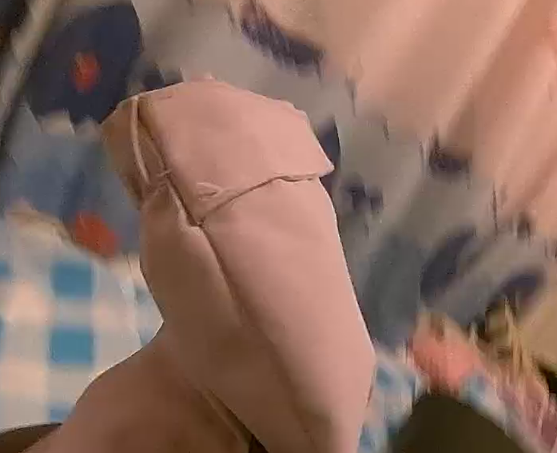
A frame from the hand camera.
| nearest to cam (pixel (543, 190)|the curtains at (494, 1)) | The curtains at (494, 1). |
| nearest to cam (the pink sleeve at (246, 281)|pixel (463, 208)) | The pink sleeve at (246, 281). |
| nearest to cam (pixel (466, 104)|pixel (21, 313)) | Pixel (21, 313). |
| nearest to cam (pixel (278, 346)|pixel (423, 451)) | Pixel (278, 346). |
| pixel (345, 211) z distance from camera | 95.9 cm. |
